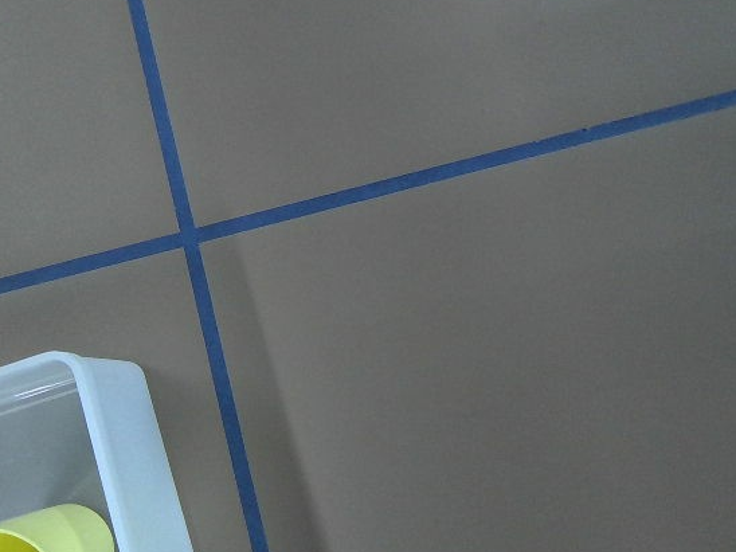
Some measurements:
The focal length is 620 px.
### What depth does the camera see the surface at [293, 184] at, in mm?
402 millimeters

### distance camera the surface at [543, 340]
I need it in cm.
39.4 centimeters

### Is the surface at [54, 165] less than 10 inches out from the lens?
no

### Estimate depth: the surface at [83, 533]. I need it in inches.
14.1 inches

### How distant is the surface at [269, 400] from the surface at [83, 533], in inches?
5.0 inches

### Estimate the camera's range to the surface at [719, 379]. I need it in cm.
39.2 centimeters

